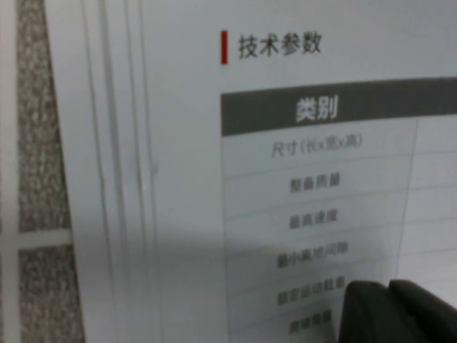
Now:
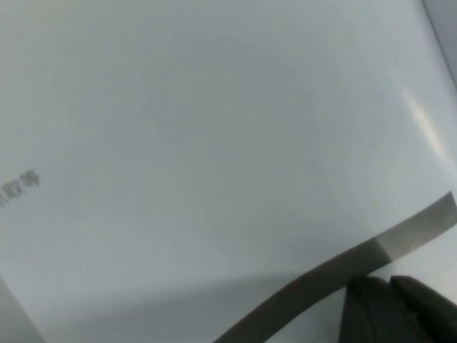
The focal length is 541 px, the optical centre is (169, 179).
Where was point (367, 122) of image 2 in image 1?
out of view
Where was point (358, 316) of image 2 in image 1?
on the gripper
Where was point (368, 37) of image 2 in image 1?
out of view
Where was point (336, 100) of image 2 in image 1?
out of view
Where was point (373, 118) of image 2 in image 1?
out of view
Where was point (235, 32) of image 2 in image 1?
out of view
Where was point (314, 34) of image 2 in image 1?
out of view
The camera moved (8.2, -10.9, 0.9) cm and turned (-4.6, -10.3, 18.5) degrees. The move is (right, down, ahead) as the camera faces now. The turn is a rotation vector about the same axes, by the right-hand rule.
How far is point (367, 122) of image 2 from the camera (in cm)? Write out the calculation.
Match in image 1: out of view, so can't triangulate
Depth ~ 11.0 cm
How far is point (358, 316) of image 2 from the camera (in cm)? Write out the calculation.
Match in image 1: it moves with the camera, so can't triangulate
Depth ~ 9.8 cm
